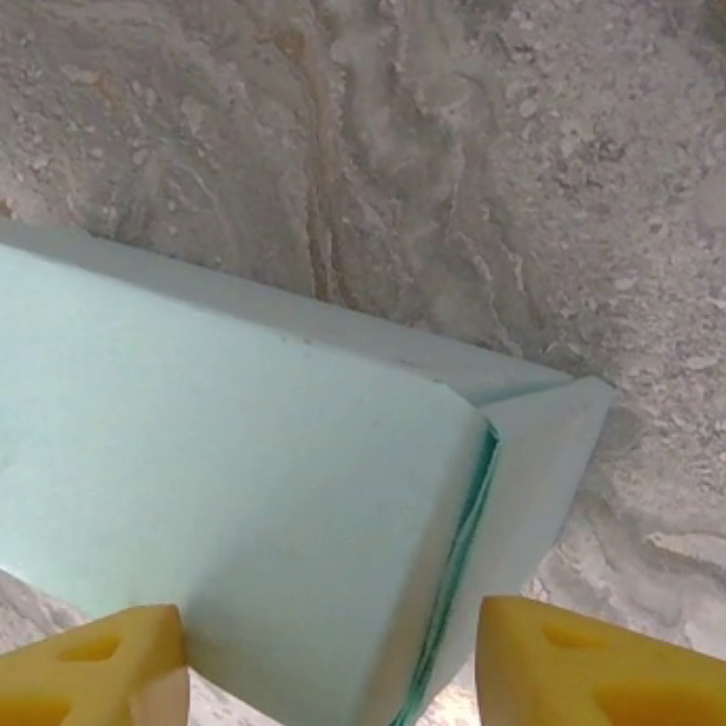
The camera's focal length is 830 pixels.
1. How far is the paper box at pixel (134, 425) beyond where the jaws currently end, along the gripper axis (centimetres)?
Roughly 2.2cm ahead of the tips.
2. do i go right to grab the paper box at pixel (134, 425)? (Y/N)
N
